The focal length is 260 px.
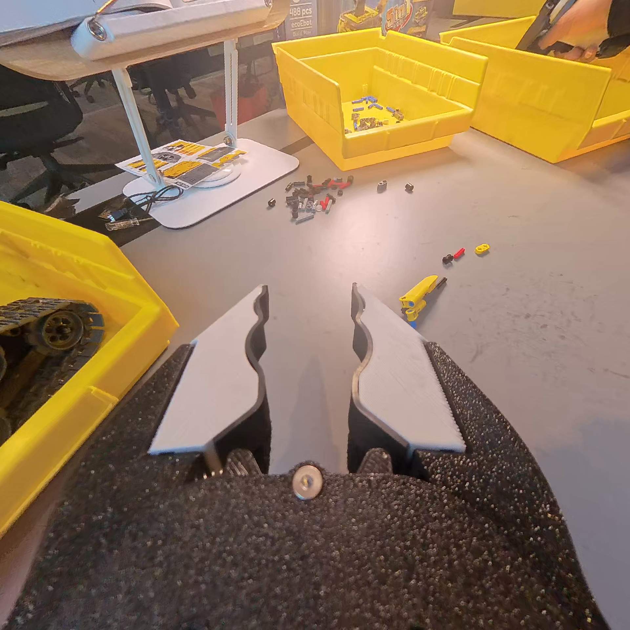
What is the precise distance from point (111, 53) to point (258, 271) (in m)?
0.208

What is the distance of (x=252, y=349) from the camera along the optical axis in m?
0.095

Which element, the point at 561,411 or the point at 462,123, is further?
the point at 462,123

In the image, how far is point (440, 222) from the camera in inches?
12.24

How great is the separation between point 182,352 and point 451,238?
30.0 cm

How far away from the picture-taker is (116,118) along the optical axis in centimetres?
246.0

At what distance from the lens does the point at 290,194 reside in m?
0.361

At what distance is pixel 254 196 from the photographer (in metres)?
0.363

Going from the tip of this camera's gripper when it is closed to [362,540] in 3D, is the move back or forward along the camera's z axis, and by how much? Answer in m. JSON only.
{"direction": "back", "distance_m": 0.108}

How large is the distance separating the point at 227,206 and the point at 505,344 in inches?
13.61

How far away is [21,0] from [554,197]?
52.1 centimetres

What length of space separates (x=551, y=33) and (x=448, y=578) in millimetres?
673

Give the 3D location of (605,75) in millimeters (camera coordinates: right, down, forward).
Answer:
(319, -263, 290)

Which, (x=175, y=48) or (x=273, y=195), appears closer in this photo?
(x=175, y=48)

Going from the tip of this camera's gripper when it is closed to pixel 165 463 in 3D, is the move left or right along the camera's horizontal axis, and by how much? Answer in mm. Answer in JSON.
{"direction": "left", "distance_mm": 33}

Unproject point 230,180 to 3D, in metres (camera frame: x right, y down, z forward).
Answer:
(-0.120, -0.191, 0.375)

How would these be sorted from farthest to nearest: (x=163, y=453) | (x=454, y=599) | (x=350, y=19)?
(x=350, y=19) → (x=163, y=453) → (x=454, y=599)

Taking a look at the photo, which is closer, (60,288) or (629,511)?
(629,511)

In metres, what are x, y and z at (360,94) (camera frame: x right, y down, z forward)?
(0.096, -0.462, 0.555)

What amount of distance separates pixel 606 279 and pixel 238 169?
1.481 feet

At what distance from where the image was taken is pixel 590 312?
228 mm

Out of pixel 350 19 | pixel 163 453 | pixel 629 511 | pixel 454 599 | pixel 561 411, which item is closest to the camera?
pixel 454 599

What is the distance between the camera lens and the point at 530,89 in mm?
357

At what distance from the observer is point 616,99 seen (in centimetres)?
41.8

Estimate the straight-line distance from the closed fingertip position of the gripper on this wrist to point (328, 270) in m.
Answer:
0.125

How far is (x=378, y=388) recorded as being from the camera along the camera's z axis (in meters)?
0.077

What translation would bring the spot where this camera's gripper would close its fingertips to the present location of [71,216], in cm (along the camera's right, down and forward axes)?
(-32.4, -11.7, 19.9)
